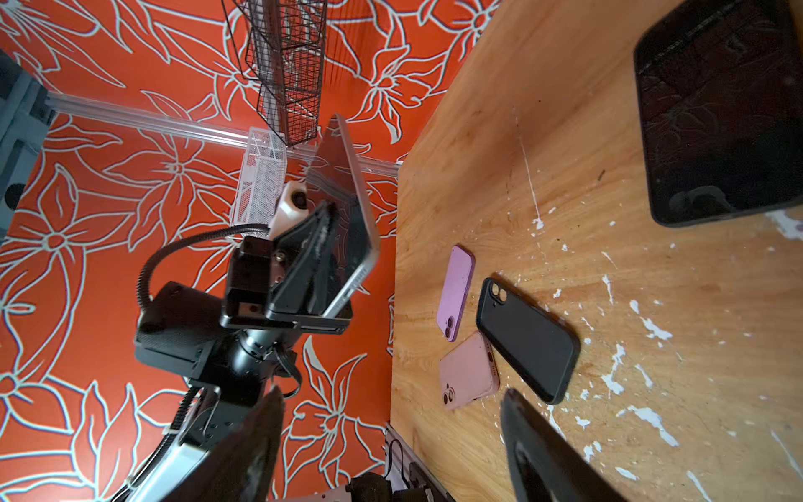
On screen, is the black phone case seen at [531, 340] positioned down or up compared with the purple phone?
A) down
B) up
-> A) down
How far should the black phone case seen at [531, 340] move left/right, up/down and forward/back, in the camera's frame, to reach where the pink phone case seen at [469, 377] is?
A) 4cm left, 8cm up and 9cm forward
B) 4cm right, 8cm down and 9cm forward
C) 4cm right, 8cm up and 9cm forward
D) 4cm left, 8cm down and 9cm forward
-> D) 4cm left, 8cm down and 9cm forward
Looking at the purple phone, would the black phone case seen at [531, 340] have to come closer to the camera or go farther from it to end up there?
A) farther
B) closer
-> A) farther
